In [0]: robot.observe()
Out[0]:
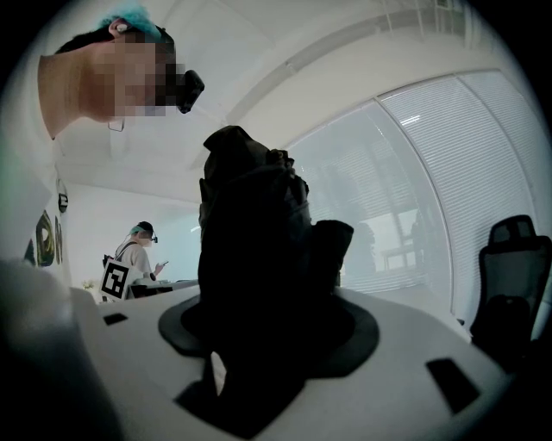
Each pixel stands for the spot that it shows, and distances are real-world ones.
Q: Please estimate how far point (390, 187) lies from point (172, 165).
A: approximately 315 centimeters
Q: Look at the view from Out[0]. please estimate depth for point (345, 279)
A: approximately 91 centimeters
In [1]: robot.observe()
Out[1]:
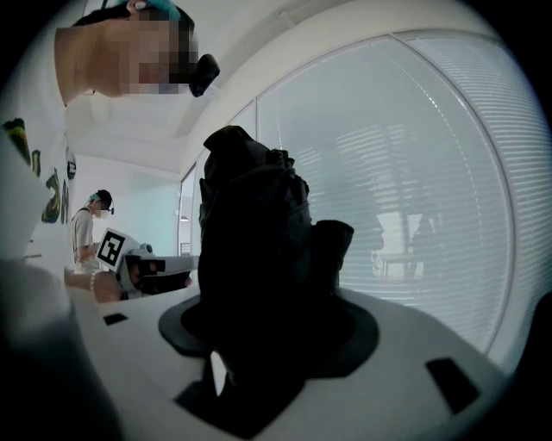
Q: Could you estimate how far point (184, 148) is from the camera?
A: approximately 205 centimeters
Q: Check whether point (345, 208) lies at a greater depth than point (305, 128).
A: no
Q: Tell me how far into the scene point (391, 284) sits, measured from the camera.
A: approximately 33 centimeters
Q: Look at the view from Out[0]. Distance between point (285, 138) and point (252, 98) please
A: approximately 105 centimeters
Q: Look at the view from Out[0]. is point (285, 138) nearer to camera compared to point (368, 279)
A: no
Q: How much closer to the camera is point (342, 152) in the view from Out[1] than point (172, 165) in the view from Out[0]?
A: 153 centimeters
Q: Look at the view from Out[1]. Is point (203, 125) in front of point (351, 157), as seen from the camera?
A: no
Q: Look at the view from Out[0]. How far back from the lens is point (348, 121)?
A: approximately 95 centimeters
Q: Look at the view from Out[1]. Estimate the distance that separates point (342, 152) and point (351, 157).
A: approximately 4 centimeters
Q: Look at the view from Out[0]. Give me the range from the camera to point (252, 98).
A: approximately 157 centimeters
